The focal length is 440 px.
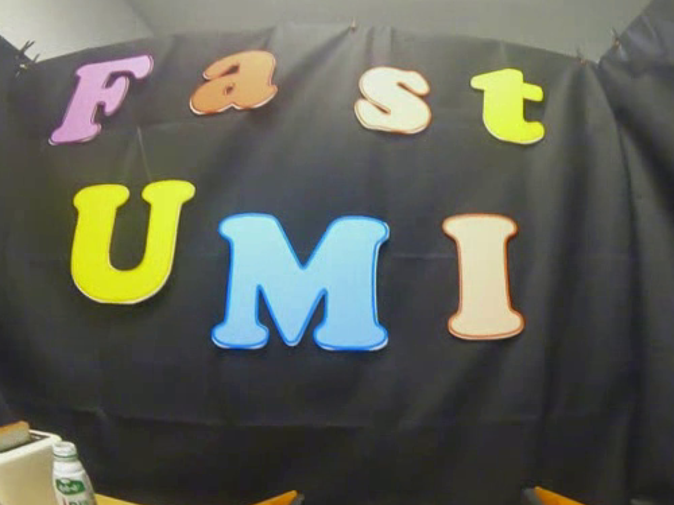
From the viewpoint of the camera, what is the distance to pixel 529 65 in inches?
40.01

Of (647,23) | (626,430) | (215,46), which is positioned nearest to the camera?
(626,430)

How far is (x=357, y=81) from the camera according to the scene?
3.258ft

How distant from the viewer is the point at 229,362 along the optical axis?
2.712 ft

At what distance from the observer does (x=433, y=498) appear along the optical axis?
0.73 m

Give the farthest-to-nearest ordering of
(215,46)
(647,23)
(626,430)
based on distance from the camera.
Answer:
(215,46)
(647,23)
(626,430)

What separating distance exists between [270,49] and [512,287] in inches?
35.31

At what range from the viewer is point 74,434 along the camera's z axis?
0.79m

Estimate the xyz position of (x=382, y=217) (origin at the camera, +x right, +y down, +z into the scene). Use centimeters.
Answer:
(8.9, -8.3, 89.8)

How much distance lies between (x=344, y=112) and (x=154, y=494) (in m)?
1.04

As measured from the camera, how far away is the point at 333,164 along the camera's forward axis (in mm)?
931

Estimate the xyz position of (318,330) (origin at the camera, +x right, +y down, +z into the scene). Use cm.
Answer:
(-3.7, 17.0, 84.0)

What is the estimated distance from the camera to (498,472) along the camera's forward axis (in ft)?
2.43

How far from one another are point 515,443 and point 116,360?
85.6cm

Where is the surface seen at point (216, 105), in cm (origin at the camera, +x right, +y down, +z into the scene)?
(-29.8, -40.6, 97.8)

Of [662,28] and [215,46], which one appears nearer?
[662,28]

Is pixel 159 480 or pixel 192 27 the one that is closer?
pixel 159 480

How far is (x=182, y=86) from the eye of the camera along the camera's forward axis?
1.00m

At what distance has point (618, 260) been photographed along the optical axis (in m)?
0.80

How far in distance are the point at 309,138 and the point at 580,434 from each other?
928mm

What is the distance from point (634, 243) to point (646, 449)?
51.0 centimetres

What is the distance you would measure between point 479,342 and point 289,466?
1.561 ft

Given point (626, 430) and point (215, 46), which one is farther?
point (215, 46)
